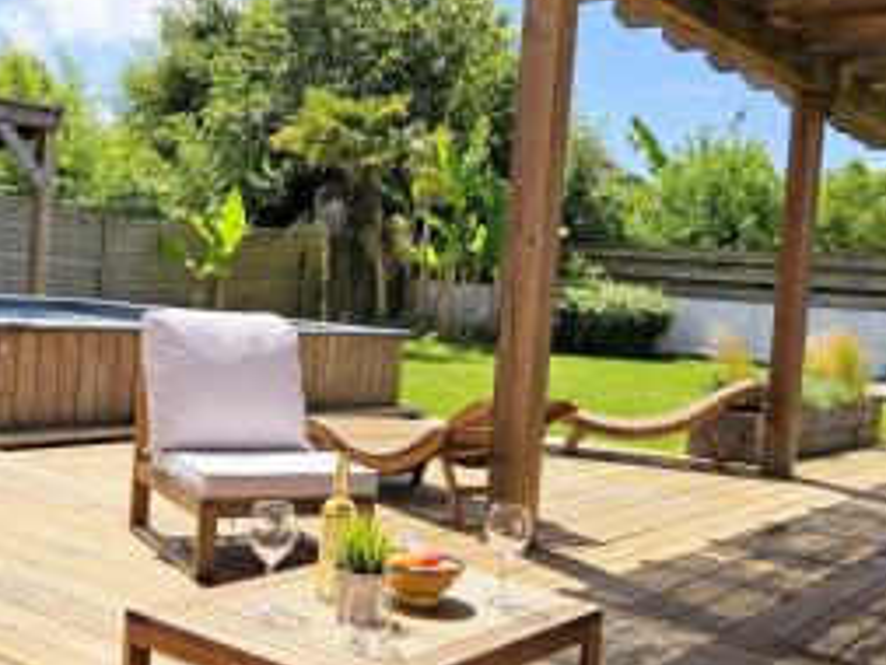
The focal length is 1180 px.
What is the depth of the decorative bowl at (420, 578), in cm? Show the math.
Endpoints: (388, 573), (461, 573)
Real size ≈ 18.7 cm
Size in pixels = 461 − 388 = 73 px
Distance from the camera = focal length × real size ÷ size in pixels = 1180 × 18.7 ÷ 73 = 302.3 cm
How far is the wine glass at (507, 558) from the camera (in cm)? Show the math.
Endpoints: (509, 501), (509, 611)
Real size ≈ 28.9 cm
Size in pixels = 611 − 501 = 110 px
Distance from the camera = focal length × real size ÷ size in pixels = 1180 × 28.9 ÷ 110 = 310.0 cm
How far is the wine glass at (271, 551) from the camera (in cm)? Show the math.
Endpoints: (272, 500), (272, 625)
Real size ≈ 34.0 cm
Size in pixels = 625 − 500 = 125 px
Distance from the camera = focal length × real size ÷ size in pixels = 1180 × 34.0 ÷ 125 = 321.0 cm
